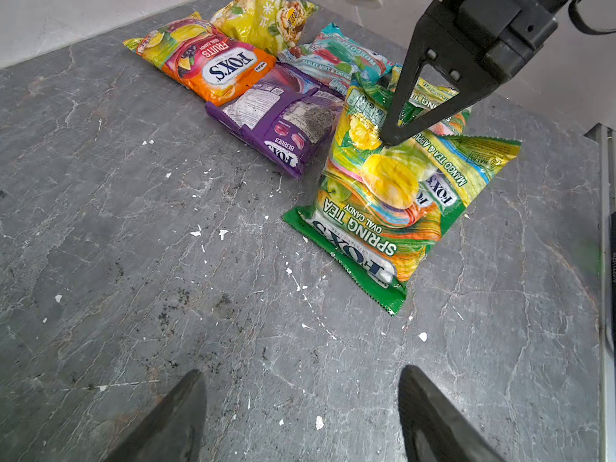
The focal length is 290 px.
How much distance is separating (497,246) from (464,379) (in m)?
0.152

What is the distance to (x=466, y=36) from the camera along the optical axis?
0.174 metres

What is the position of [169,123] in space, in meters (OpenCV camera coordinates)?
(-0.165, -0.121, 0.338)

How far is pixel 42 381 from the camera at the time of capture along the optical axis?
0.193 m

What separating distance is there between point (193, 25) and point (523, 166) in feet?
1.631

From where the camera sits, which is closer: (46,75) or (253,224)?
(253,224)

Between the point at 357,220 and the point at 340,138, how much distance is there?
0.217 ft

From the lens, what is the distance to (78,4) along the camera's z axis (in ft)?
1.278

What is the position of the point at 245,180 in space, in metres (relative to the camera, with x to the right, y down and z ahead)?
(-0.069, -0.052, 0.312)

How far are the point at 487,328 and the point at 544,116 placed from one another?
0.416 metres

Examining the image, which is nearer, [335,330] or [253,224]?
[335,330]

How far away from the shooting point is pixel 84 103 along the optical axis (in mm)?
332

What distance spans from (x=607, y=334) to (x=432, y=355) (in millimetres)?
191

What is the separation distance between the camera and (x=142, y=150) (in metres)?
0.310

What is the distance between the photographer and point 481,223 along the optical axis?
33.7 centimetres

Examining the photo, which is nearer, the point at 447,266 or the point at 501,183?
the point at 447,266

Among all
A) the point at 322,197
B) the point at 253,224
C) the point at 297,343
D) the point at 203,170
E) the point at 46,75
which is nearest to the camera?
the point at 297,343

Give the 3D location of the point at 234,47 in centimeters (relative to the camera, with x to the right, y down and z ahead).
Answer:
(-10.3, -24.0, 39.4)

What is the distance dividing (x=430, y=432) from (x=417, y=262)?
18.9 centimetres

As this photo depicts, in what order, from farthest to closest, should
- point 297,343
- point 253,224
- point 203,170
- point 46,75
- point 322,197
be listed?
point 46,75
point 203,170
point 253,224
point 322,197
point 297,343

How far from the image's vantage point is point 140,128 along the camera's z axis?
1.069ft

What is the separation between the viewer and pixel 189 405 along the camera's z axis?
0.078m

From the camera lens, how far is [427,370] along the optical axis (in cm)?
24.1
